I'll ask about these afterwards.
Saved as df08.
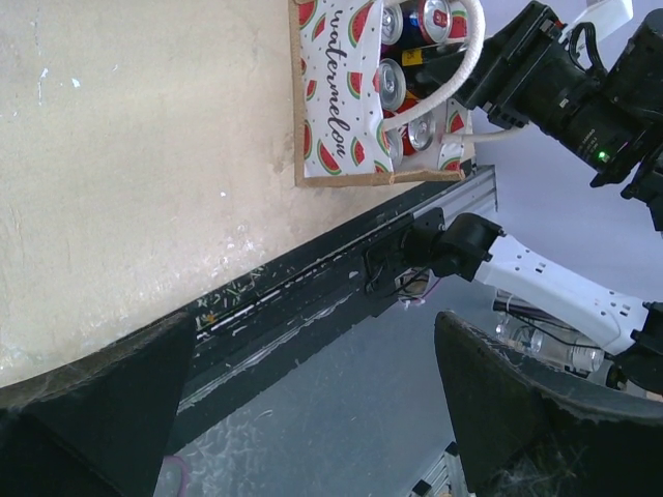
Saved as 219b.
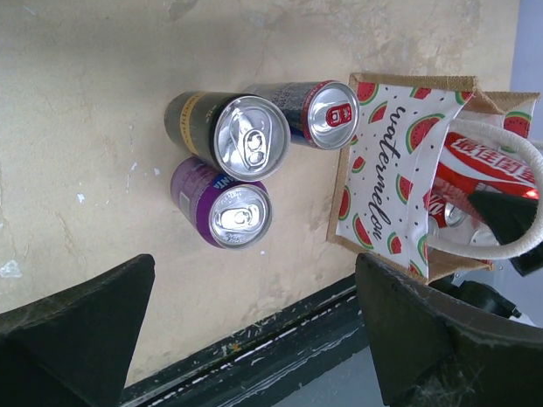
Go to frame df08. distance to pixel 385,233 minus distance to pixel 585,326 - 0.141 m
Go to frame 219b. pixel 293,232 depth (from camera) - 0.441 m
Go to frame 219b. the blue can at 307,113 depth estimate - 0.247 m
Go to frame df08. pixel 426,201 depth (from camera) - 0.702 m
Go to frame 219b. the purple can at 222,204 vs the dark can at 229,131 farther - the purple can
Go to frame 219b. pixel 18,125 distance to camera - 0.272 m
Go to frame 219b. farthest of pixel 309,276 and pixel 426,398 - pixel 309,276
